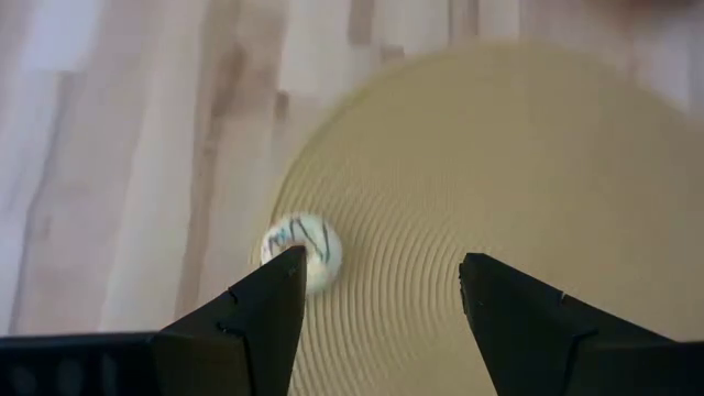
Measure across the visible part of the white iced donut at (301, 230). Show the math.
Physical size ~ 4.8 cm
Opposite edges: (272, 228), (338, 271)
Size in pixels = sqrt((338 - 272)**2 + (271 - 228)**2) = 79 px
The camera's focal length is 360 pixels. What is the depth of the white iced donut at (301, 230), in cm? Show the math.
Distance from the camera = focal length * physical size / size in pixels = 360 * 4.8 / 79 = 21.9 cm
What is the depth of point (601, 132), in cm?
25.7
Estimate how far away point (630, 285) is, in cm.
23.8
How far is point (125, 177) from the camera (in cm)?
23.2
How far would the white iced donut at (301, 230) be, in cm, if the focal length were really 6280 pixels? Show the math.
Distance from the camera = focal length * physical size / size in pixels = 6280 * 4.8 / 79 = 381.6 cm
